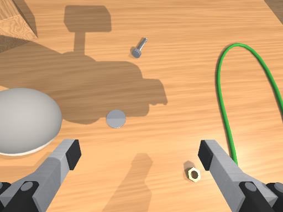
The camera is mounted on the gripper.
Input: Is it a move to the right to line the TCP up with the block? Yes or no?
Output: No.
Input: For this frame, decide whether the end effector is aligned with the coin to within 2.3 centimetres. Yes or no?
Output: No.
Input: How far must the jaws travel forward to reach the level of the nut?
Output: 2.6 centimetres.
Input: To point directly at the nut, which way does the arm need to shift in the wrist camera view, upward or downward?
Output: Down.
